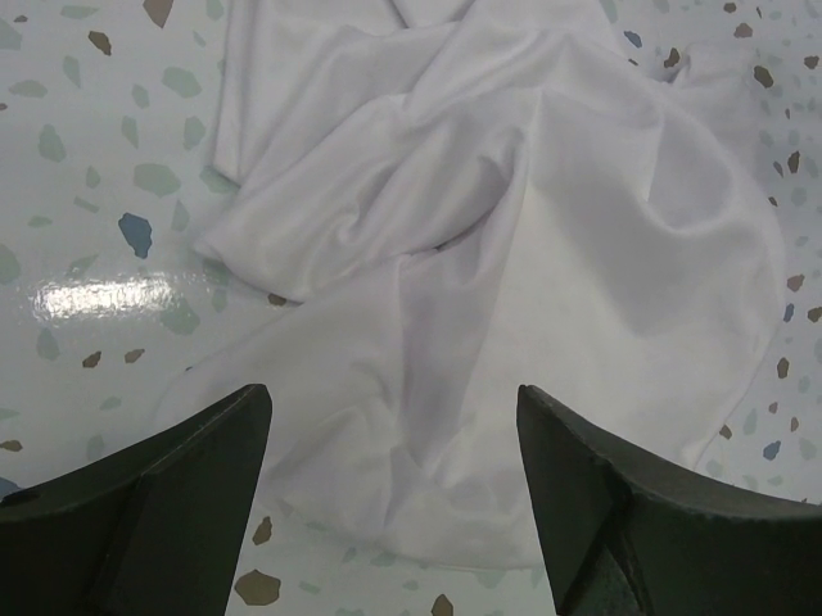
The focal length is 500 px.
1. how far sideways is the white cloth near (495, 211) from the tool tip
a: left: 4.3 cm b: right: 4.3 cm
b
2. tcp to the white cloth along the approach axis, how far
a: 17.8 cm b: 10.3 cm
b
